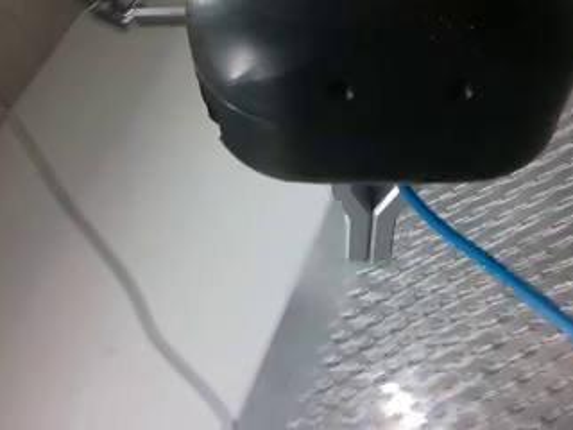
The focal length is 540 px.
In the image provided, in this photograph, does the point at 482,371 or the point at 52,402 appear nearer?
the point at 482,371

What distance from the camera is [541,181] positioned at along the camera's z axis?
1.341ft

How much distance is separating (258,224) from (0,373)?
30.2cm

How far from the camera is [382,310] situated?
0.408m

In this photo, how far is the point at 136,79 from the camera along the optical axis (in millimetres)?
767

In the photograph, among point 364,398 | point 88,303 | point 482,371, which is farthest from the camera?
point 88,303

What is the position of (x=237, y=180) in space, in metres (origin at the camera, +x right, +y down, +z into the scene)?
(-0.050, -0.036, 0.563)

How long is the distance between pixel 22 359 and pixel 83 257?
4.59 inches

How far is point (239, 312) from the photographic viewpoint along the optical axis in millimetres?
469

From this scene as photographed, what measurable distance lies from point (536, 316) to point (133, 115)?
0.553 metres

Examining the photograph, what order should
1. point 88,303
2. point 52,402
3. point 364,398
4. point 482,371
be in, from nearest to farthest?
point 482,371 → point 364,398 → point 52,402 → point 88,303

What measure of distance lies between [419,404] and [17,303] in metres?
0.460

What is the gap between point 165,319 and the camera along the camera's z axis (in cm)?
50.2

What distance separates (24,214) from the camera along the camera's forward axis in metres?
0.708

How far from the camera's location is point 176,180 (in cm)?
60.7

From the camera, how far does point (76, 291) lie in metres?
0.580

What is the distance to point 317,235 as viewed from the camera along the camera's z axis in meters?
0.476

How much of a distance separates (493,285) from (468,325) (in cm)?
3.4

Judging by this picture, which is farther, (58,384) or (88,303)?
(88,303)

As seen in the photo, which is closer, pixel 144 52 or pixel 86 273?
pixel 86 273

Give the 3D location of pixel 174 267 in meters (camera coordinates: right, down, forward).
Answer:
(-0.107, 0.051, 0.533)

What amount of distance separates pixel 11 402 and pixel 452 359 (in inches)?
16.33

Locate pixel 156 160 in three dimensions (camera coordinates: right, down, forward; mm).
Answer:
(-149, -63, 645)
